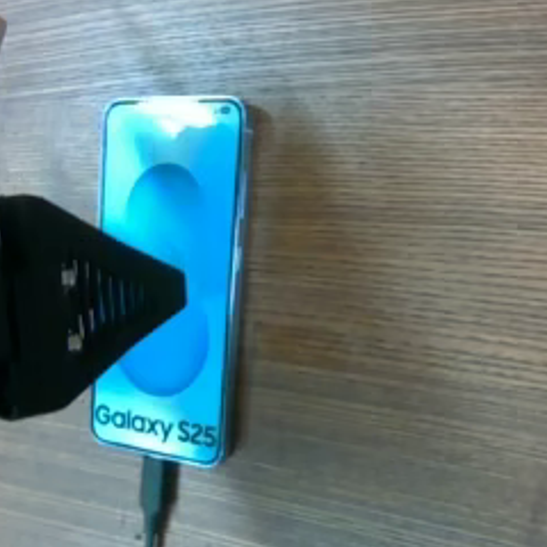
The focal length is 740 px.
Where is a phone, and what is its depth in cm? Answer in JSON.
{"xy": [176, 140], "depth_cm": 29.6}
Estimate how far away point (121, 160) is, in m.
0.307
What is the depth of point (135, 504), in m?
0.325
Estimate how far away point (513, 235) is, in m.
0.254
